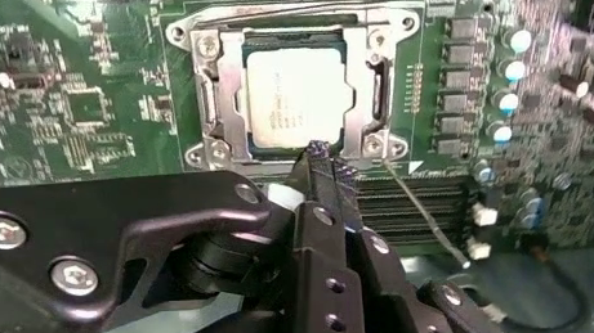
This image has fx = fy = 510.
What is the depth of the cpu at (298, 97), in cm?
21.5
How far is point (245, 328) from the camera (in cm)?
8.2
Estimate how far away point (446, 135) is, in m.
0.231
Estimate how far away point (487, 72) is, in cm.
21.8
